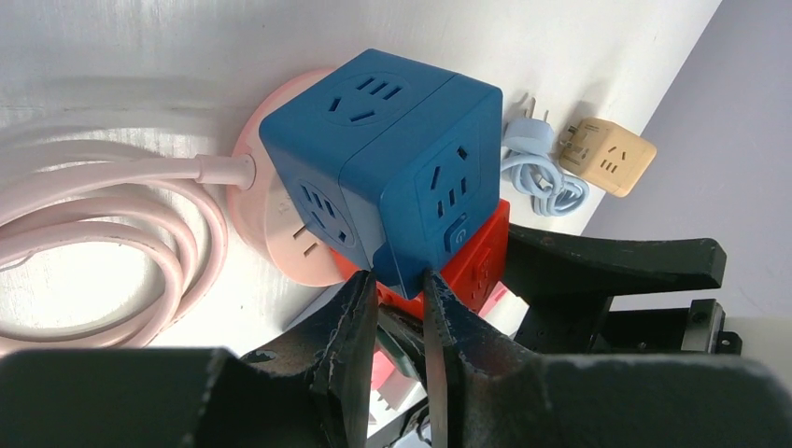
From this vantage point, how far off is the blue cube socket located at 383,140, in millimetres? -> Roughly 123 mm.
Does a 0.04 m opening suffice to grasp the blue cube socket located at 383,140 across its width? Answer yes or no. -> No.
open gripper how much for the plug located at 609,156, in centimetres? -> Roughly 7.4 cm.
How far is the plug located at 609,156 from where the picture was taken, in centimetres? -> Roughly 38.8 cm.
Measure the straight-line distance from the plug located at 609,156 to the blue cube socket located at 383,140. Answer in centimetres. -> Roughly 33.1 cm.
